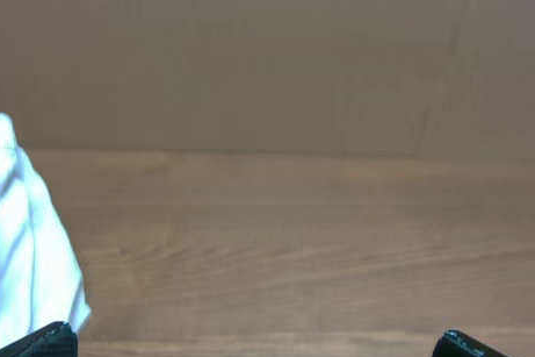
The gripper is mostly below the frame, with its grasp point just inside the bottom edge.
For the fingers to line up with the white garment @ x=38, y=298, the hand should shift 16.6 centimeters to the left.
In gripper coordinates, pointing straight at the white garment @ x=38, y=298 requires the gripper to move down.
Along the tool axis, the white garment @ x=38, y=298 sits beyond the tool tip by 15.6 centimeters.
